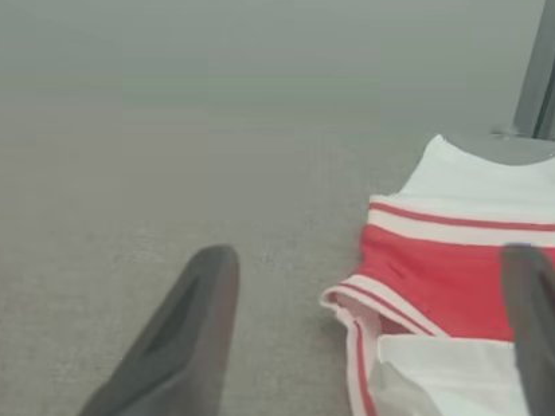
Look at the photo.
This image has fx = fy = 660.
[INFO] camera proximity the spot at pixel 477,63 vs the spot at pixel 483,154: The spot at pixel 483,154.
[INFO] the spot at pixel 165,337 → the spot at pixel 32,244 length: 213mm.
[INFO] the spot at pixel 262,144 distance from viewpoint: 381mm.
